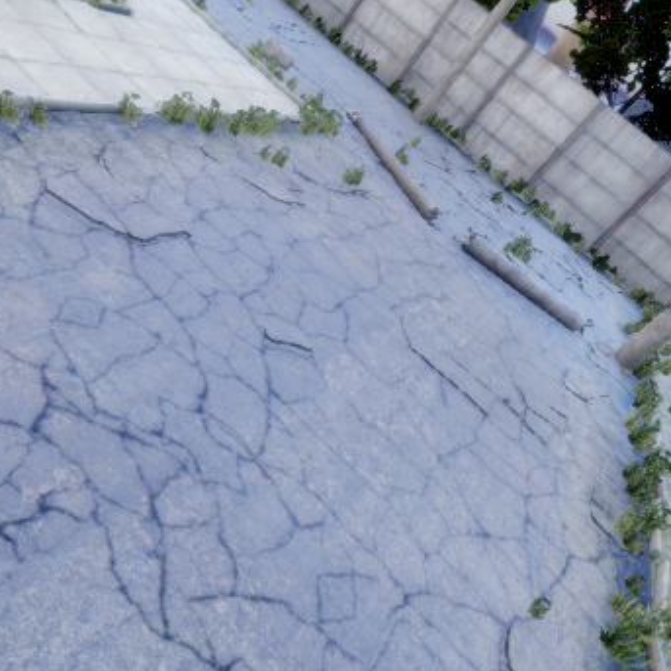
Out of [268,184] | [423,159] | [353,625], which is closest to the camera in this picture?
[353,625]

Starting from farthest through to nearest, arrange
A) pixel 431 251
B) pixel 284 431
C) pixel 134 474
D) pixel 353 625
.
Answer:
pixel 431 251 > pixel 284 431 > pixel 353 625 > pixel 134 474

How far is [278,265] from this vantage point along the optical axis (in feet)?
26.0

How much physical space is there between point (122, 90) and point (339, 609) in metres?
7.53

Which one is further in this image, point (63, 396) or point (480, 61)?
point (480, 61)

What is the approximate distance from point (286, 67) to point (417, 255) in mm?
6459

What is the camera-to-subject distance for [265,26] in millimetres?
17121

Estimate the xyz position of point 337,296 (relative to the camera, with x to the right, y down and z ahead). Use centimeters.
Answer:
(0, -54, 828)

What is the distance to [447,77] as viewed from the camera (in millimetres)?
19268

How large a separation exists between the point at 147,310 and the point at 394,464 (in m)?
2.89

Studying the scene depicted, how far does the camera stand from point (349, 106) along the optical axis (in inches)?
639

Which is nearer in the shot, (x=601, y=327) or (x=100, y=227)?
(x=100, y=227)

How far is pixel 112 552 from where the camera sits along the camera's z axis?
13.1 ft

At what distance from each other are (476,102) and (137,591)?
20.2 metres

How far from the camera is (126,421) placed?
4.75 metres

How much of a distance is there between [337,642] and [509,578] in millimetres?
2411

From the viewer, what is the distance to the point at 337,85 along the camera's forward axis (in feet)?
56.6

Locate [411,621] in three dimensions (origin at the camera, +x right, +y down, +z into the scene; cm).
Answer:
(59, 225, 516)

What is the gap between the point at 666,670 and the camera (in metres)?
6.60

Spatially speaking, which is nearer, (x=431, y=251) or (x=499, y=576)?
(x=499, y=576)

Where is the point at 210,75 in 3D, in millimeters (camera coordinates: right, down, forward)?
(-2403, -4970, 11498)

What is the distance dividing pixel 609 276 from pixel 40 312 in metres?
18.9

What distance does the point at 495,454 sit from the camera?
787cm
